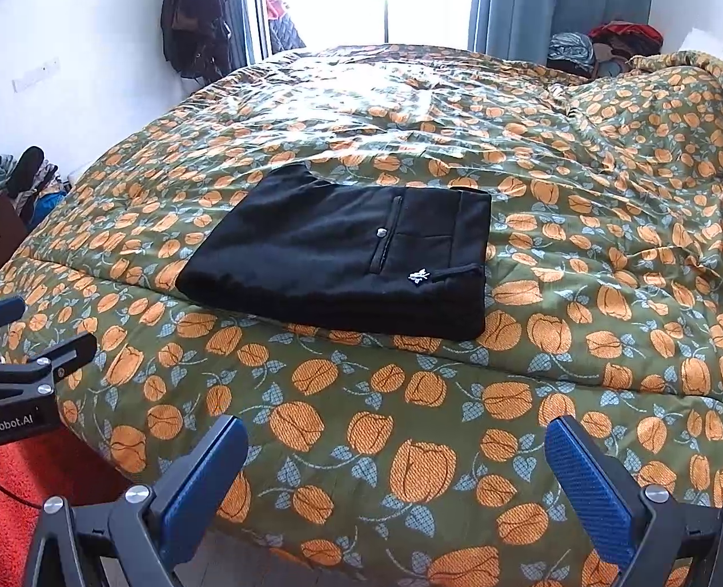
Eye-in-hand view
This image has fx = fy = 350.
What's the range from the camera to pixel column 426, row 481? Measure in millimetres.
222
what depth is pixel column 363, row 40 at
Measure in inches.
90.5
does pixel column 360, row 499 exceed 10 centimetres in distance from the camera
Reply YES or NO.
YES
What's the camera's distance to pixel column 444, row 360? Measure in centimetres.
30.4
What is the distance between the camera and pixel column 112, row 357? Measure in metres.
0.312
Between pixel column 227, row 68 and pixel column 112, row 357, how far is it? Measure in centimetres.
256.5
